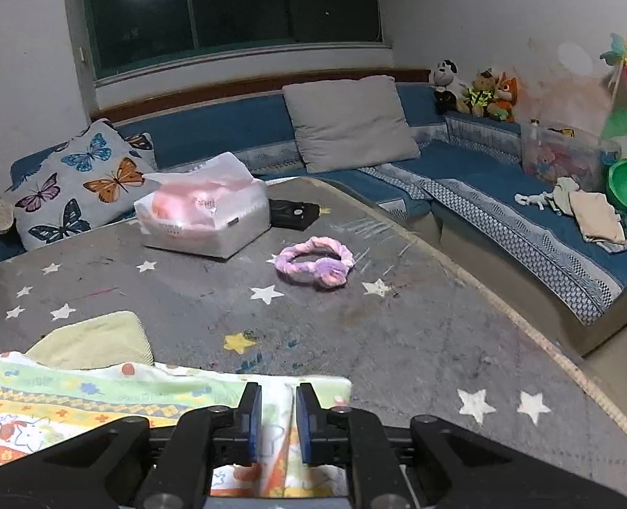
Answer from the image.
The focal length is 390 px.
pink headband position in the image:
<318, 261>
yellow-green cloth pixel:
<95, 339>
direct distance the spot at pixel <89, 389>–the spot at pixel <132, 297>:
137mm
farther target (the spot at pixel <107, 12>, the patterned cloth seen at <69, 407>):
the spot at pixel <107, 12>
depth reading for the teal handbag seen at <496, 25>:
not visible
